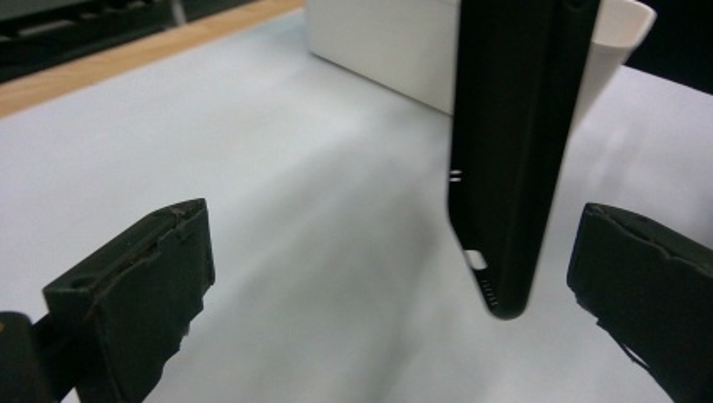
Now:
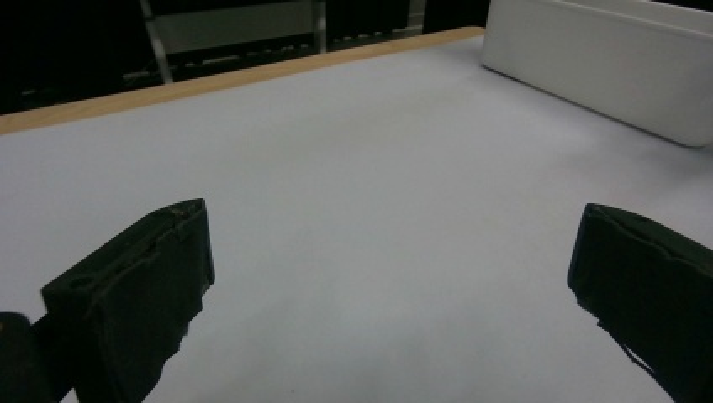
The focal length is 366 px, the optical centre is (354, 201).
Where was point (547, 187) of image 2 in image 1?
[370, 267]
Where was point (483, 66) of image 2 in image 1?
[311, 53]
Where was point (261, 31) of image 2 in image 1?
out of view
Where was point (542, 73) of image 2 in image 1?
[377, 65]
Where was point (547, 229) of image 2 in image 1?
[361, 357]
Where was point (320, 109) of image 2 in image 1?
[56, 179]
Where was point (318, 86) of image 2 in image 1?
[66, 128]
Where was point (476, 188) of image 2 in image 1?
[271, 297]
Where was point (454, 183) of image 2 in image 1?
[240, 294]
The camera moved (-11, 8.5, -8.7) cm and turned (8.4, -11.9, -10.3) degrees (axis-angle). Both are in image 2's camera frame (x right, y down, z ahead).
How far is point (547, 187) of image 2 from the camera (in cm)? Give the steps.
Match in image 1: (370, 267)
Lens distortion: small
With the camera's turn undone = (370, 267) rotated by (-8.4, 11.9, 10.3) degrees = (432, 336)
Parallax in y = 336 − 187 = 149 px
Pixels from centre = 336 − 201 = 135 px
Depth = (focal length × move down − pixels from centre × move ahead) ÷ parallax = (366 × 8.5 − 135 × (-8.7)) ÷ 149 = (3111 − (-1174.5)) ÷ 149 = 4285.5 ÷ 149 = 28.8 cm
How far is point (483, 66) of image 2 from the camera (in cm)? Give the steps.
Match in image 1: (311, 53)
Lens distortion: small
With the camera's turn undone = (311, 53) rotated by (-8.4, 11.9, 10.3) degrees = (409, 113)
Parallax in x = 409 − 483 = -74 px
Pixels from centre = 409 − 354 = 55 px
Depth = (focal length × move right − pixels from centre × move ahead) ÷ parallax = (366 × (-11) − 55 × (-8.7)) ÷ (-74) = (-4026 − (-478.5)) ÷ (-74) = -3547.5 ÷ (-74) = 47.9 cm
